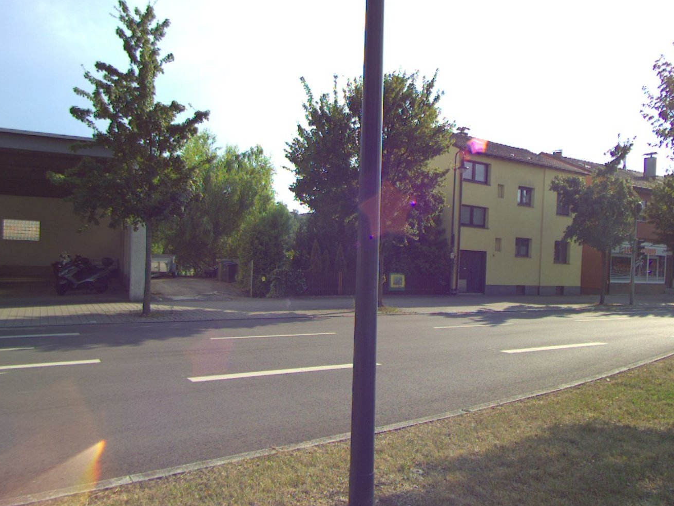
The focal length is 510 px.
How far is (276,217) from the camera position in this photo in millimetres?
25900

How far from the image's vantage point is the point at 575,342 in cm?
1046

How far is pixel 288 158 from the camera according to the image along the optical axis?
17.6m

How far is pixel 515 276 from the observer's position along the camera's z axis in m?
28.3

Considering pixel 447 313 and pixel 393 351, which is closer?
pixel 393 351

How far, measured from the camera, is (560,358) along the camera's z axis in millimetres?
8418

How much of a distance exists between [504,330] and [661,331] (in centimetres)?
393

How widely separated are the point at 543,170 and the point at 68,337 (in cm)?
2671

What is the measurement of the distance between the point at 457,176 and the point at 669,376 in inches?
780

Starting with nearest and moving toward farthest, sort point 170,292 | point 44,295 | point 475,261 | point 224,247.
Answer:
point 44,295 → point 170,292 → point 475,261 → point 224,247

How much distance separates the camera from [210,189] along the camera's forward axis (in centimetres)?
2701

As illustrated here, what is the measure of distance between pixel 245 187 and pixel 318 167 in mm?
10902

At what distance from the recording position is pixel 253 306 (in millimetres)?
16025

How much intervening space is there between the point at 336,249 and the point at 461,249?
7323mm

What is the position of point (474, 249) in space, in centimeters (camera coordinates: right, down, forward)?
(724, -15, 2683)

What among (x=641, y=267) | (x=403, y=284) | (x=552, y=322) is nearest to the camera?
(x=552, y=322)

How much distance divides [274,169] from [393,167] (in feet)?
45.8

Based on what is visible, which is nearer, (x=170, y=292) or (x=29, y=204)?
(x=170, y=292)

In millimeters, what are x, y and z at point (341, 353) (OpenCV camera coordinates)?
(63, 1646, 8589)

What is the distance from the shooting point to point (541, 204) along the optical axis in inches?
1154

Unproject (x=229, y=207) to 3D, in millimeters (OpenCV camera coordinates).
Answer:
(-6034, -2460, 28243)

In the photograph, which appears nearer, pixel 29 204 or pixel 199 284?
pixel 199 284

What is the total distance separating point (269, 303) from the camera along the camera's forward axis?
17252 mm
